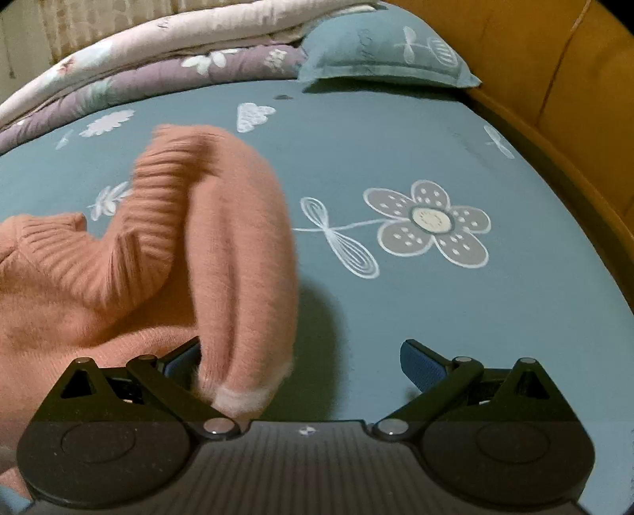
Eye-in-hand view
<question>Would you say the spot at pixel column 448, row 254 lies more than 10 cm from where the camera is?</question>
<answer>Yes</answer>
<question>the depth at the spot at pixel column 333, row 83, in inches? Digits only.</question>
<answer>23.1</answer>
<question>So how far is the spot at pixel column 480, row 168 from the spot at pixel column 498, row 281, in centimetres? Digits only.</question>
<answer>23.2</answer>
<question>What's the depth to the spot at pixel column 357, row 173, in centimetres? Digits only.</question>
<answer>36.3</answer>
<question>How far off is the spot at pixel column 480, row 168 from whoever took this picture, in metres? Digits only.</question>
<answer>0.389</answer>
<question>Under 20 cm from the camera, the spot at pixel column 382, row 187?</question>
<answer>No</answer>
